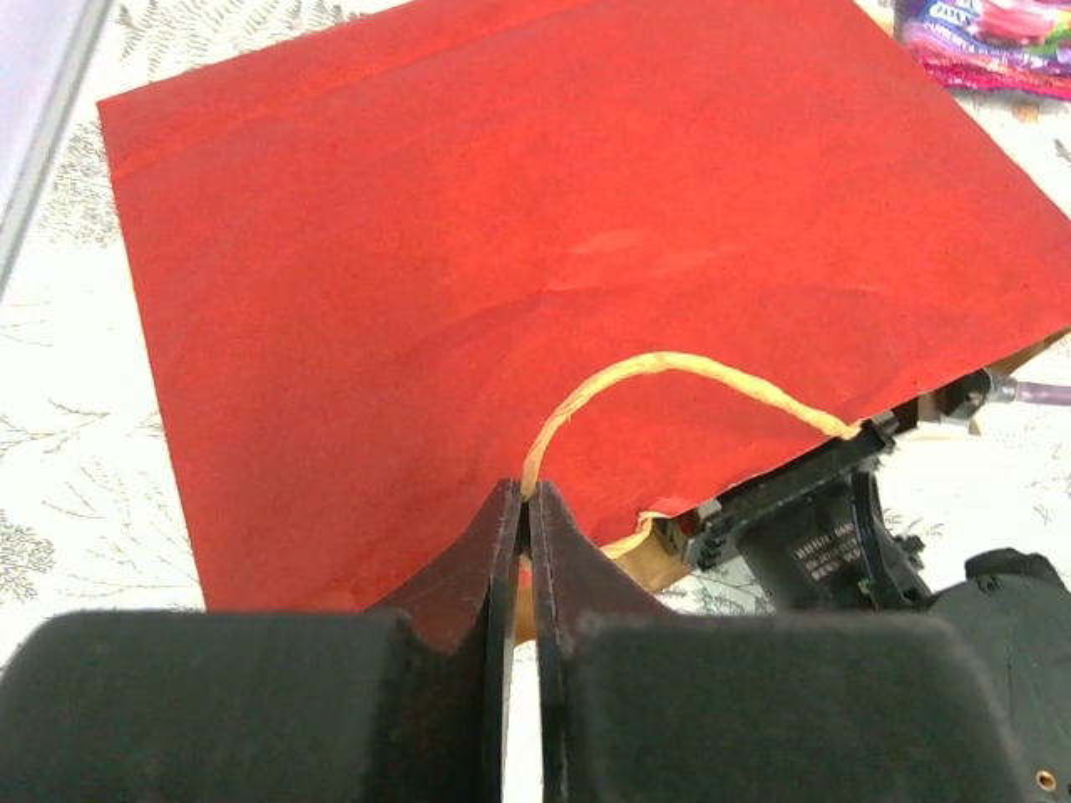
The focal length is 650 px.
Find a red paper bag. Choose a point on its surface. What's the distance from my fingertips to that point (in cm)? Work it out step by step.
Where the fingertips would meet: at (522, 492), depth ≈ 14.9 cm
Red paper bag: at (407, 218), depth ≈ 22.1 cm
Ahead = object depth - fingertip depth = 22.1 - 14.9 = 7.2 cm
Right of the fingertips ≈ -4.1 cm
Down from the fingertips ≈ -8.4 cm
Total distance = √(ahead² + right² + down²) = √(7.2² + (-4.1)² + (-8.4)²) = 11.8 cm
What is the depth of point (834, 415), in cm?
19.0
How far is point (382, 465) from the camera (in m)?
0.186
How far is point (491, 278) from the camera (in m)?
0.210
